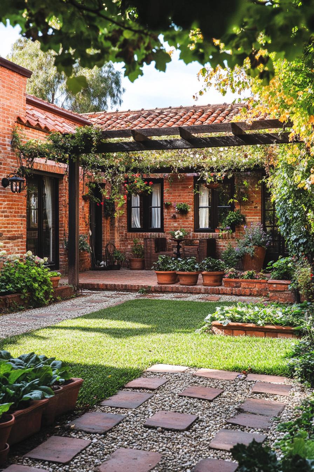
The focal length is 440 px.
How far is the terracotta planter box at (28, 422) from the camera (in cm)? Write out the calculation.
Edges: (48, 399), (10, 445)
Actual span ~ 35.2 cm
Apparent span = sqrt((48 - 10)**2 + (445 - 399)**2) = 60 px
Distance from the camera = focal length * actual span / apparent span = 440 * 35.2 / 60 = 258.1 cm
